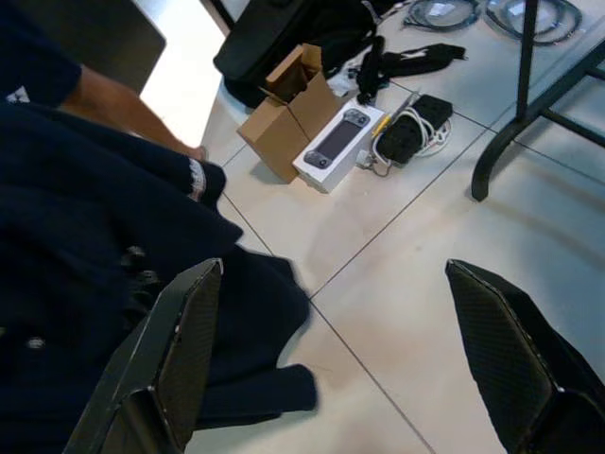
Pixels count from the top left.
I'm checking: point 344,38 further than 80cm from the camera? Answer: yes
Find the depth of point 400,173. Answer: Maybe 90.9cm.
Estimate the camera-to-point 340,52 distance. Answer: Looks like 109.3cm.
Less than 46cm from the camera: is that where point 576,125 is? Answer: no
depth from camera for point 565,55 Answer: The camera is 85.9cm from point 565,55.
